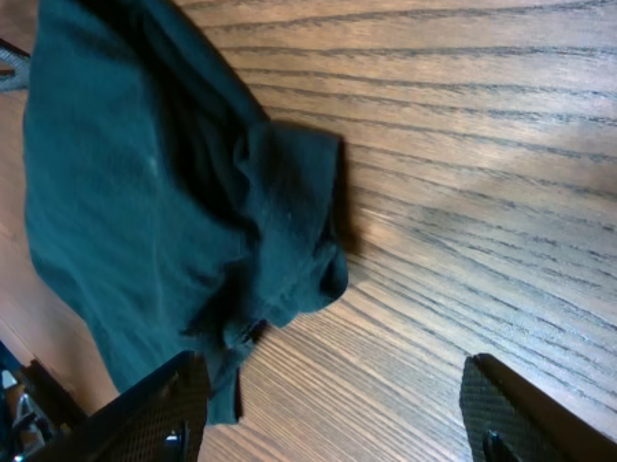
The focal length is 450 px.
L/R offset to the cloth at (187, 251) from the tips? Use mm. A rough figure will do. Answer in a sentence.
To be in line with the cloth at (187, 251), the fingertips should slide 62 millimetres to the left.
What distance along the pointing axis separates the jaws from the cloth at (187, 251)? Use mm. A rough figure will do. Answer in a sentence.
Counting only the direction the gripper points, the cloth at (187, 251) is ahead of the jaw tips by 93 millimetres.
